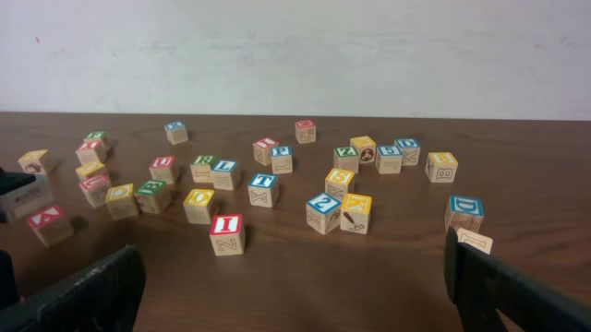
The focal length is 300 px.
What is the remaining forward travel for the fingers to reach the J-marked block located at (323,207)? Reply in plain English. -> Projected onto the approach axis, the distance from the fingertips to the J-marked block located at (323,207) comes to 20.3 cm.
What left-right shift would put the TCP in line with the wooden cube located at (226,234)? Reply in plain English. -> The lateral shift required before the jaws line up with the wooden cube located at (226,234) is 6.6 cm to the left.
How big is the gap between the gripper tips and the red-lettered block located at (50,224)? Reply in plain English. -> Straight-line range from the fingertips to the red-lettered block located at (50,224): 35.8 cm.
how far ahead of the gripper tips is the wooden cube located at (226,234) along its axis
Reply in plain English. -> The approach-axis offset between the TCP and the wooden cube located at (226,234) is 16.9 cm.
